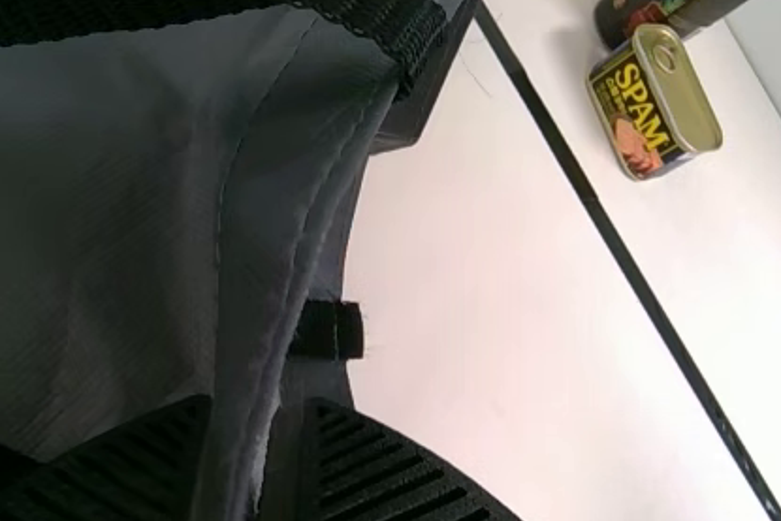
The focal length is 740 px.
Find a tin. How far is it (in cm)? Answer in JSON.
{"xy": [650, 98], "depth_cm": 46.2}
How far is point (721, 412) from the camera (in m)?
0.483
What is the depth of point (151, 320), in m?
0.232
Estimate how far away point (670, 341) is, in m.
0.472
